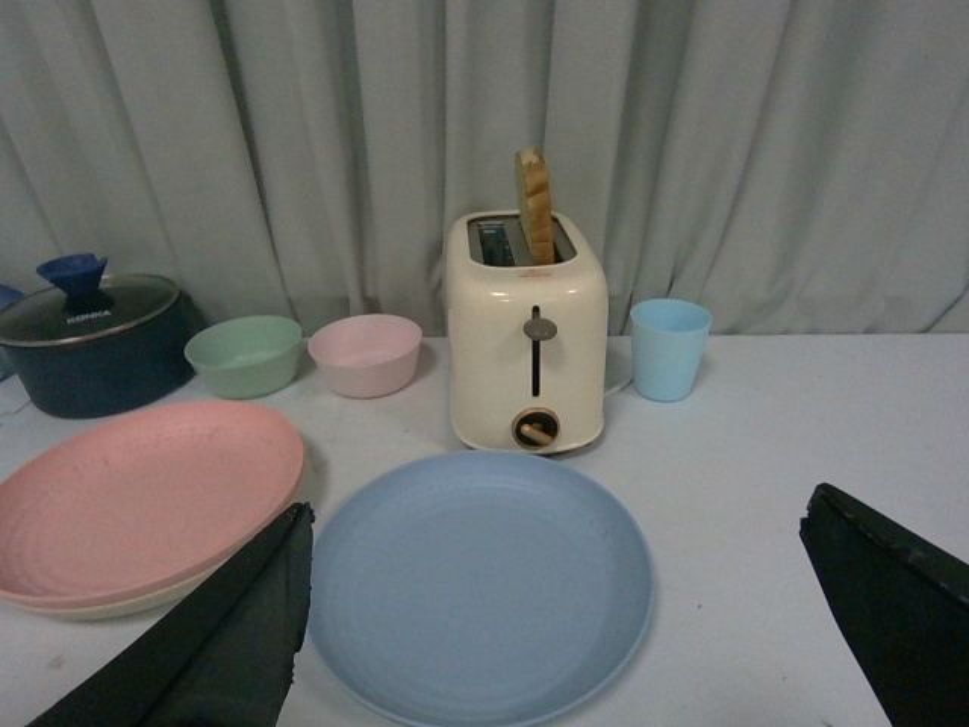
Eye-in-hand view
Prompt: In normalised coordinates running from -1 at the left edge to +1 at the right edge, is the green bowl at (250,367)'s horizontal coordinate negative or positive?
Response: negative

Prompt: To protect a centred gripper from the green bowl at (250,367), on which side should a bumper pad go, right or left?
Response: left

